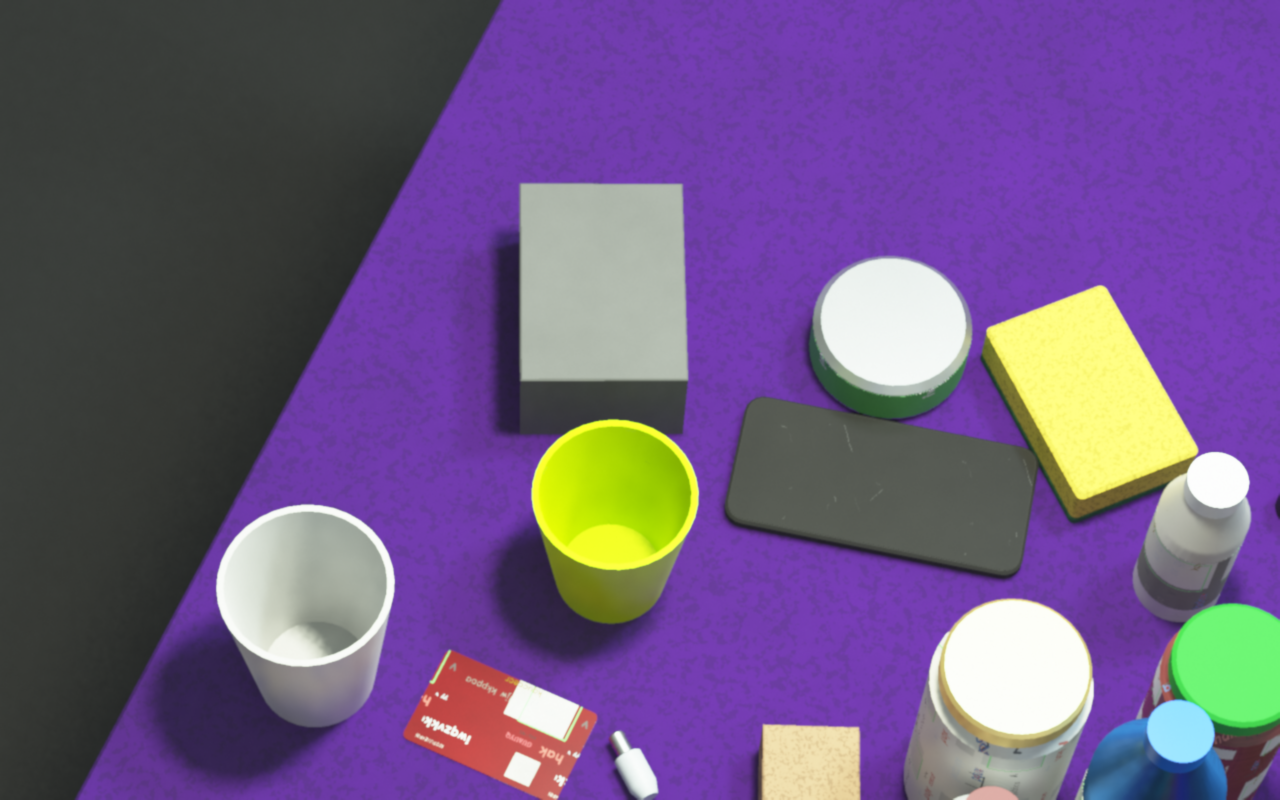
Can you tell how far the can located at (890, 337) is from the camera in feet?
That's 6.0 feet.
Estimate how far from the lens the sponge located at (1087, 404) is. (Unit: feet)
About 6.0 feet from the camera.
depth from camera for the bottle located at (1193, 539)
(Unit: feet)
Maybe 5.7 feet.
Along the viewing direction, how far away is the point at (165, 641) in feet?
Around 5.9 feet.
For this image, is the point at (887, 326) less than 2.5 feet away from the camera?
no
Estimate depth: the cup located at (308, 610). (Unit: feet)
I'd estimate 5.8 feet.
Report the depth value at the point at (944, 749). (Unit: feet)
The camera is 5.4 feet from the point at (944, 749).
